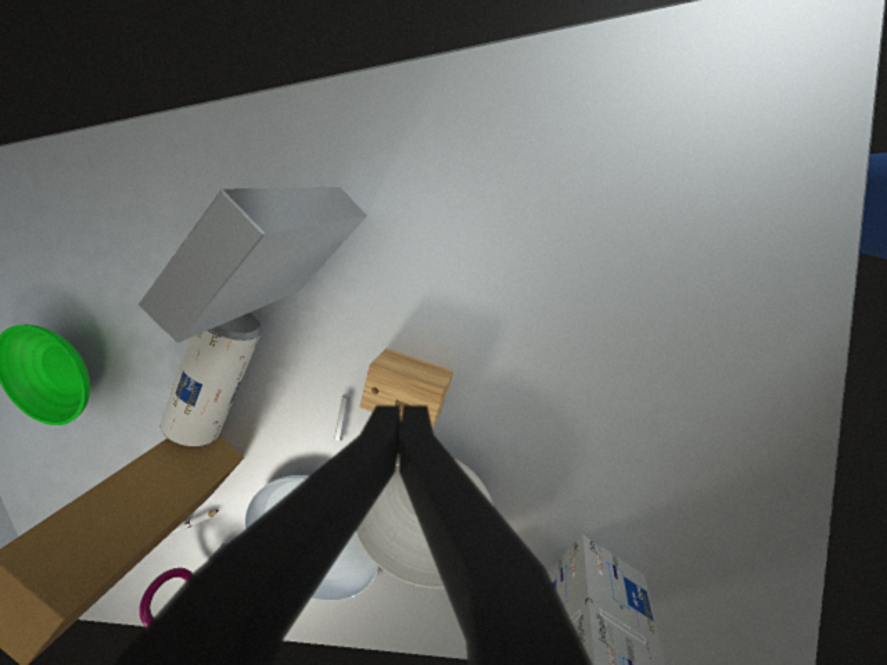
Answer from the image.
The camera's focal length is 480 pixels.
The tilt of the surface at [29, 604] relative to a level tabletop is 0 degrees.
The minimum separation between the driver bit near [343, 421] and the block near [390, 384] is 3cm.
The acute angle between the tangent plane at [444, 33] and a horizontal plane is 0 degrees.
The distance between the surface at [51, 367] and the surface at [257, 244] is 42cm.
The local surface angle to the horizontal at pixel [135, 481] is 90 degrees.
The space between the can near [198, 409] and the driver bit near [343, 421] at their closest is 9cm.
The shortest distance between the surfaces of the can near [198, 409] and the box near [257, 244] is 5cm.
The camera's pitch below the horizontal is 69 degrees.
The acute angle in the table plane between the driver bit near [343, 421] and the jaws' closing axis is 77 degrees.
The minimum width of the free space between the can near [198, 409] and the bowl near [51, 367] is 9cm.
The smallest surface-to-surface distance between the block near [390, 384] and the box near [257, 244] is 9cm.
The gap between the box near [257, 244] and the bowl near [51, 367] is 23cm.
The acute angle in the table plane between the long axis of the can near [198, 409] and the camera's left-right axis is 61 degrees.
